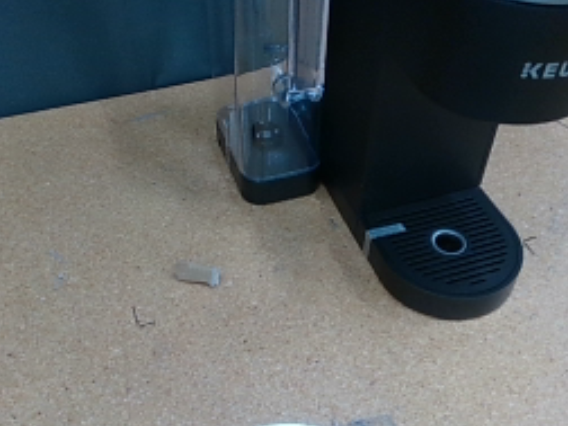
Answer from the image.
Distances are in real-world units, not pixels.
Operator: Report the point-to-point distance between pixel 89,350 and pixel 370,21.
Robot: 12.5 inches
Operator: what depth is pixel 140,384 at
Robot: 19.7 inches
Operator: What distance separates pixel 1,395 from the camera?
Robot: 19.4 inches
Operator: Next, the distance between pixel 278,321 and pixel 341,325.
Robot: 2.0 inches
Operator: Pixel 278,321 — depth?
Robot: 21.4 inches
